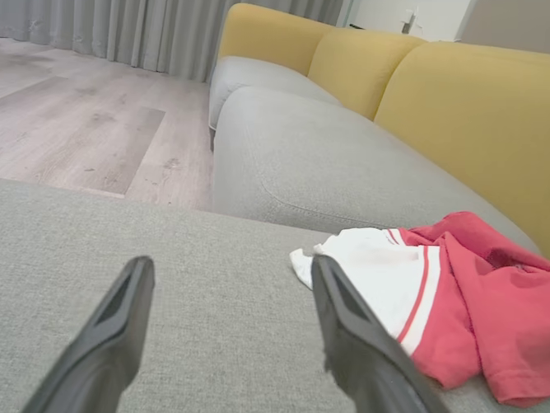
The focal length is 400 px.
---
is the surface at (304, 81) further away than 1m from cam yes
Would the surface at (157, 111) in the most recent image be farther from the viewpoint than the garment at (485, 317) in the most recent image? yes
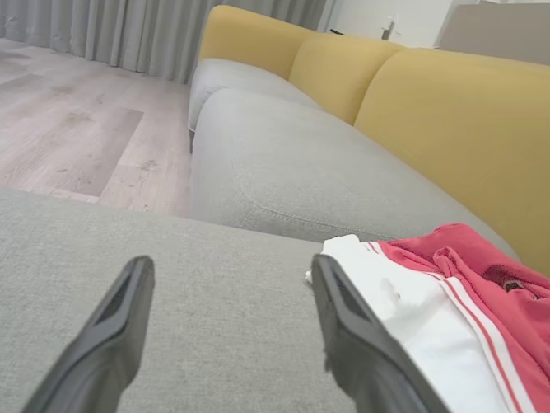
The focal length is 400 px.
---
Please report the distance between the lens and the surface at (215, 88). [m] roughly 1.70m
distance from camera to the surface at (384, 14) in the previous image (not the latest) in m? roughly 2.59m
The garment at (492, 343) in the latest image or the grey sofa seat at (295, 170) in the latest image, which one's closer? the garment
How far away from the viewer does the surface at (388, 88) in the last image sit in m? roughly 1.51m
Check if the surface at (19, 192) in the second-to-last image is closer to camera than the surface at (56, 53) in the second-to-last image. yes
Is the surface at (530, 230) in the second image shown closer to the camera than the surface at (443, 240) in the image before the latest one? no
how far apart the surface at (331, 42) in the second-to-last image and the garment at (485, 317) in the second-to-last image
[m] roughly 2.35m
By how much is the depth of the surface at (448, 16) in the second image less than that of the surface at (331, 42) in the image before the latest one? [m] 0.61m
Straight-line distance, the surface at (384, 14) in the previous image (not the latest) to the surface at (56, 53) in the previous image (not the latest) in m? roughly 2.37m
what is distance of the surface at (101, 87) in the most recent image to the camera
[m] roughly 2.45m
